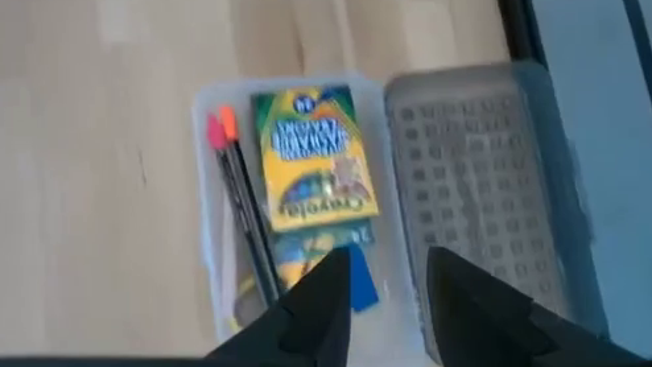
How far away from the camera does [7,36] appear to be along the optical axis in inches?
11.90

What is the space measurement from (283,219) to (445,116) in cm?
16.7

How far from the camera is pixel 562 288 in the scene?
1.070 ft

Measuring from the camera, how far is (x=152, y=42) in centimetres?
32.2

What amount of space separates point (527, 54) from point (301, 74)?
0.203m

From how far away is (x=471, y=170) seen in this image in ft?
1.127

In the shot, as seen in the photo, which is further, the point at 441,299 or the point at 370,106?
the point at 370,106

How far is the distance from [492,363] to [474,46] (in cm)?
36.5

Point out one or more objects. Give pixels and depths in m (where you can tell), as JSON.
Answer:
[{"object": "red pen", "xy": [242, 205], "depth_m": 0.297}, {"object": "clear case", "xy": [215, 244]}, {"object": "crayon box", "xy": [310, 159], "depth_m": 0.289}, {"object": "dotted grey lid", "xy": [489, 185], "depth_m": 0.342}]

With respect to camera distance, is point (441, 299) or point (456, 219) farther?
point (456, 219)

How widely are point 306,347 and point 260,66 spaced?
30.2 centimetres

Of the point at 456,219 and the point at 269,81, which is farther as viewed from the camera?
the point at 456,219

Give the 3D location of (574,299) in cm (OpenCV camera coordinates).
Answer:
(19.3, 8.9, 31.7)

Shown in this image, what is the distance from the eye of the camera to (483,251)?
0.333 metres

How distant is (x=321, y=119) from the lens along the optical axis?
0.299 metres

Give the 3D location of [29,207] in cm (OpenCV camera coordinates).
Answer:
(-19.5, 1.6, 28.4)

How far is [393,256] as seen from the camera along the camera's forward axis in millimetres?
305

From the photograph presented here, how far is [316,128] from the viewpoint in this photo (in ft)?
0.970
